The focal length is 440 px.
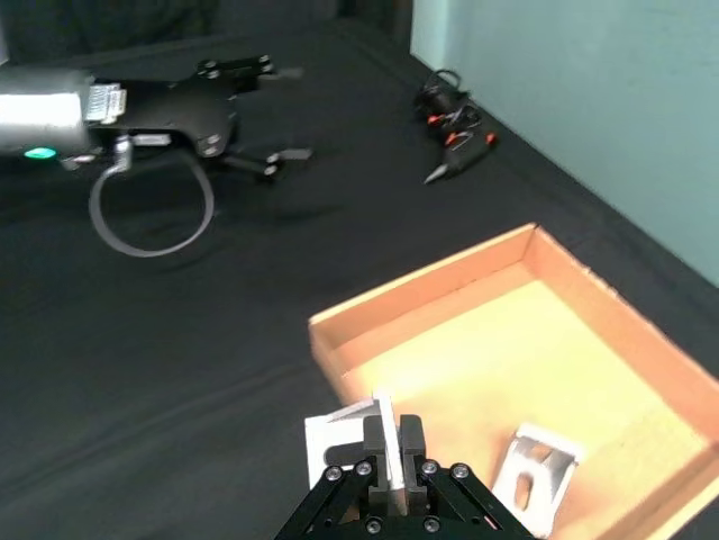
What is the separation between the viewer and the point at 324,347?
0.931ft

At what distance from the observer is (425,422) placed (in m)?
0.288

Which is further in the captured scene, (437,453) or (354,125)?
(354,125)

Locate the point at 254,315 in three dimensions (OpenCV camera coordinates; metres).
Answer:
(-0.079, 0.034, 0.338)

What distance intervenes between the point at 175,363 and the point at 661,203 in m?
0.713

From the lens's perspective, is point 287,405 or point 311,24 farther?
point 311,24

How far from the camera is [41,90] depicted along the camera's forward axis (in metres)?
0.278

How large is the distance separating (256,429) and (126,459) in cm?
7.8

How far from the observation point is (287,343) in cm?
32.3

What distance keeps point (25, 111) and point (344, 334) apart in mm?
250

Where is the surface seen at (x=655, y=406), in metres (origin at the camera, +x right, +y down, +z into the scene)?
(0.204, 0.093, 0.301)

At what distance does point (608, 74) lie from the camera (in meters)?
0.683

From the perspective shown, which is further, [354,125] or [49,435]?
[354,125]

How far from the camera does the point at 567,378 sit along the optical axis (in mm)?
313

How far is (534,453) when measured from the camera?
0.266 metres

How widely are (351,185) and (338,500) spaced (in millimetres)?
358

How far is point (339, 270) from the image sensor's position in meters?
0.373

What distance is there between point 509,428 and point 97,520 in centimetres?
25.1

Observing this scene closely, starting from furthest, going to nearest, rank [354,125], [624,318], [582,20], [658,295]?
[582,20], [354,125], [658,295], [624,318]

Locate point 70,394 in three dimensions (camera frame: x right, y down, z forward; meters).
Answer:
(-0.191, 0.082, 0.290)

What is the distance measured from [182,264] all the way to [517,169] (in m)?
0.352

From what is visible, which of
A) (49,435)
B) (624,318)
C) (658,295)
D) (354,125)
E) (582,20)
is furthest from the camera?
(582,20)

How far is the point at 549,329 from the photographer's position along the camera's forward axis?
1.118 feet
